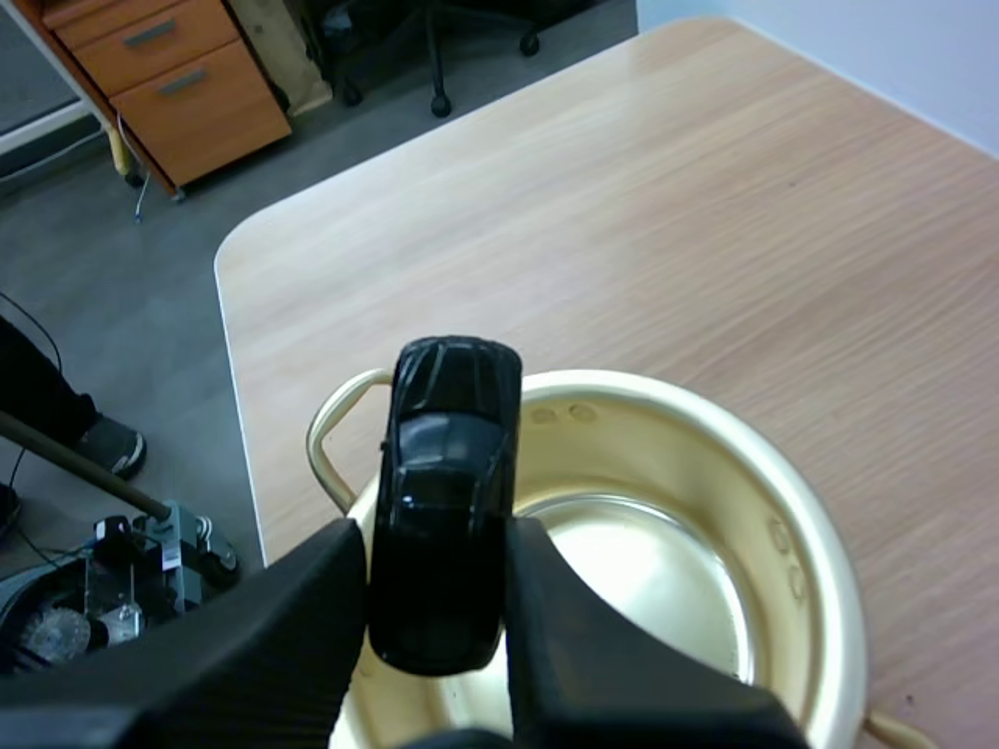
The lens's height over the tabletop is 258 millimeters.
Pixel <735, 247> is 0 millimeters above the tabletop.
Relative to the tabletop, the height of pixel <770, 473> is 69 millimeters.
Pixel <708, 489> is 43 millimeters above the tabletop.
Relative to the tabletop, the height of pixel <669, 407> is 69 millimeters.
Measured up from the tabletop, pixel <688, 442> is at 59 millimeters.
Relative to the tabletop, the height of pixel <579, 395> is 68 millimeters.
